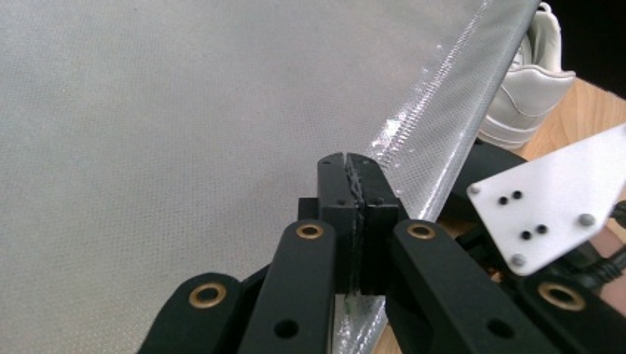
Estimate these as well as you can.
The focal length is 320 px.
How far away does pixel (582, 251) sit from the point where this was shot?
approximately 16.0 cm

Estimate the camera's range to pixel (524, 188).
approximately 16.7 cm

If I'm looking through this camera, how far away is pixel (496, 148)?
approximately 32.3 cm

Identify whichever of pixel (539, 201) and pixel (458, 134) lies farther from the camera.
pixel (539, 201)

Which would the camera see as farther away: pixel (567, 126) or pixel (482, 46)?
pixel (567, 126)

Estimate the distance that separates pixel (496, 148) and pixel (482, 46).
approximately 19.3 cm

